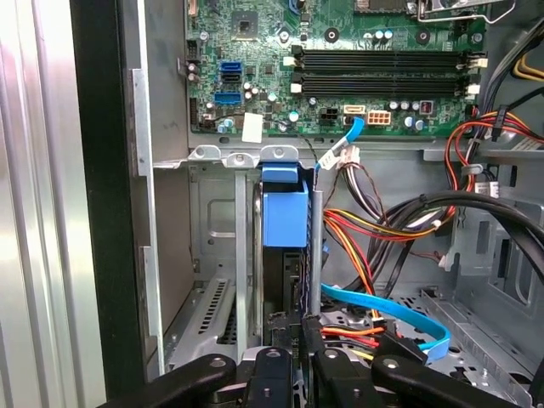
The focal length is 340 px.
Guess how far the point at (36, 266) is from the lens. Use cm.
33.7
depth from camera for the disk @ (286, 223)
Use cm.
16.1
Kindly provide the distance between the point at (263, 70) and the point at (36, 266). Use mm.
296
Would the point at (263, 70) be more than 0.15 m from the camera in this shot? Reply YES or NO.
YES
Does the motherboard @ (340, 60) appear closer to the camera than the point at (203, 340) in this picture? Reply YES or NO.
NO
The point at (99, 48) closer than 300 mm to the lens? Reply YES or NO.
YES
